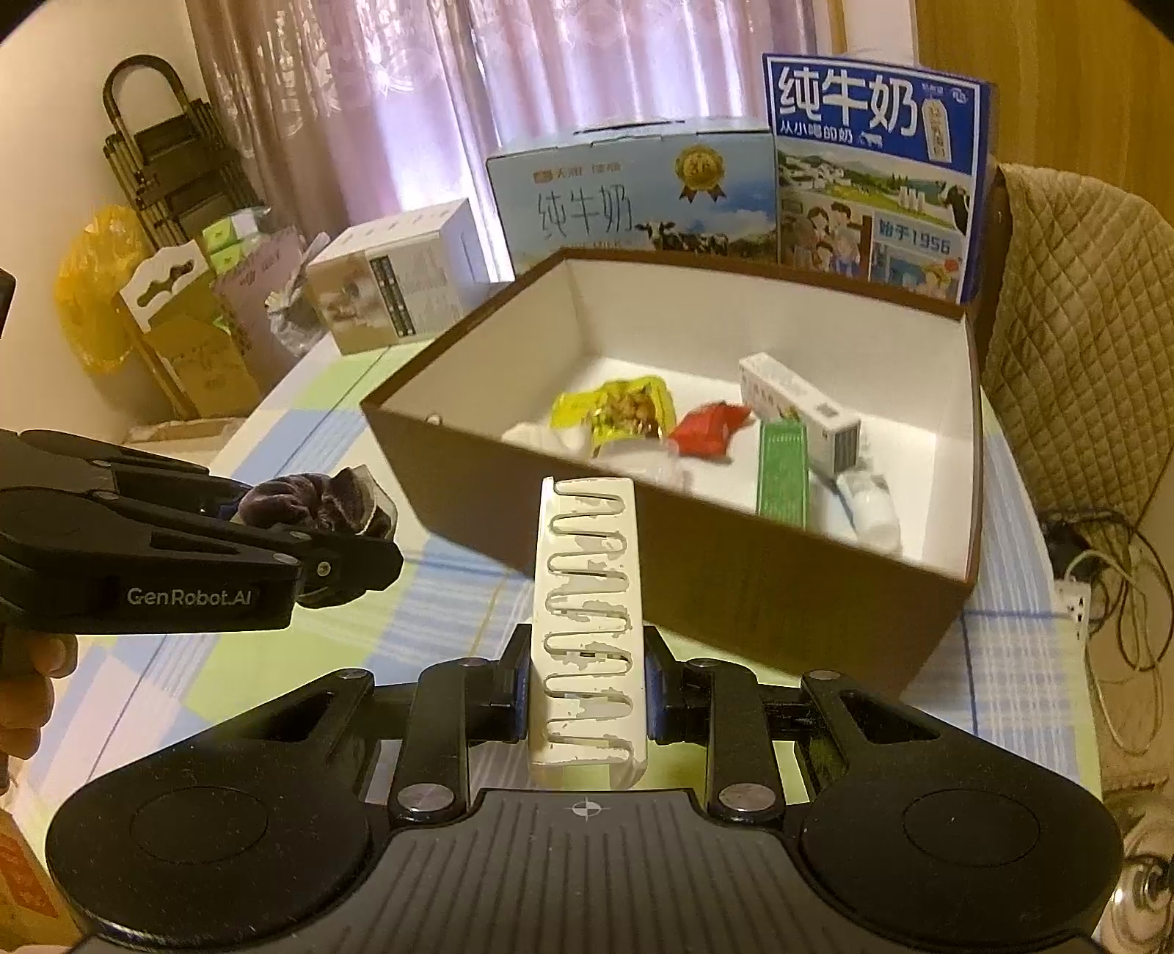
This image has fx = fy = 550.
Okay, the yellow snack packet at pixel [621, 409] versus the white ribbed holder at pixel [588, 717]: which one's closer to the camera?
Looks like the white ribbed holder.

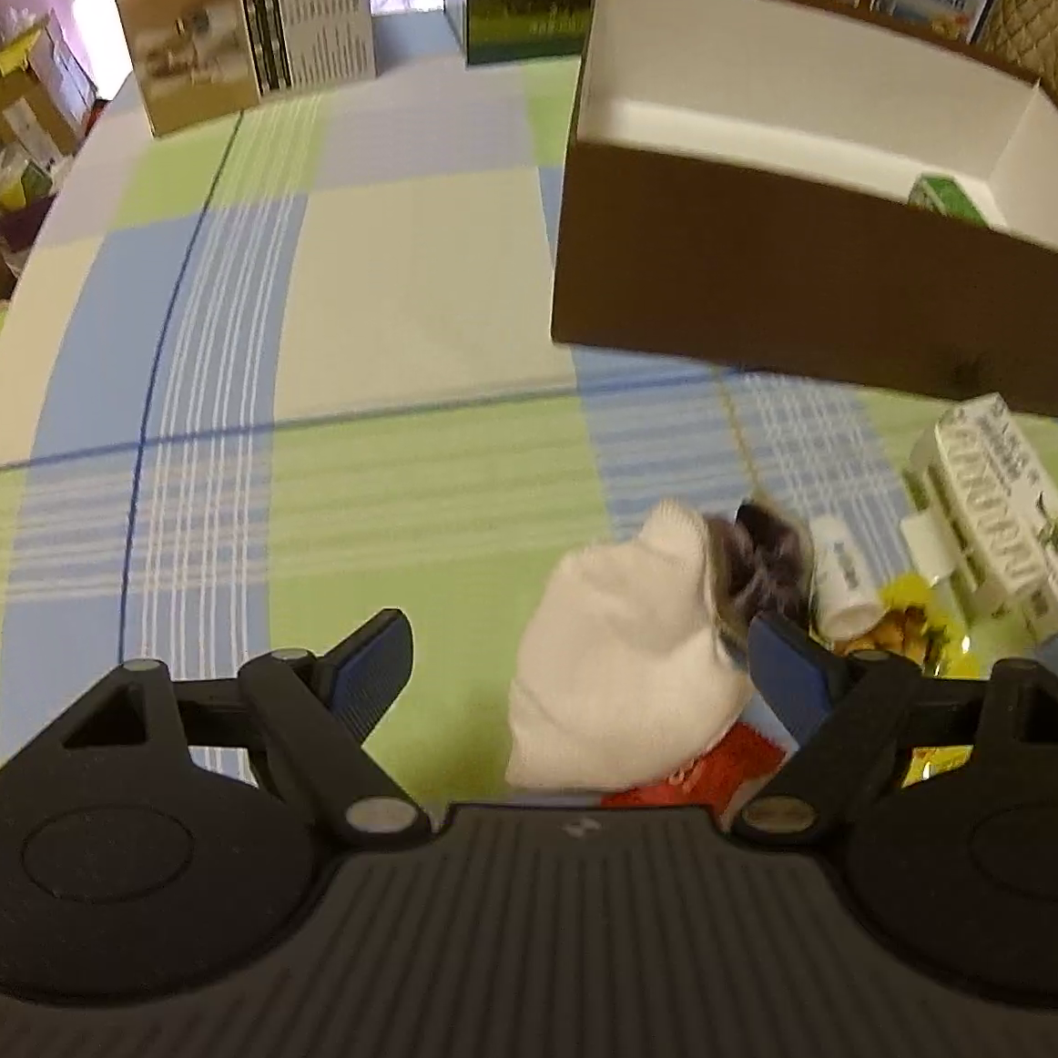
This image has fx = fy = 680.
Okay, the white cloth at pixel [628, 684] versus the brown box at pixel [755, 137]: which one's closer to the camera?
Looks like the white cloth.

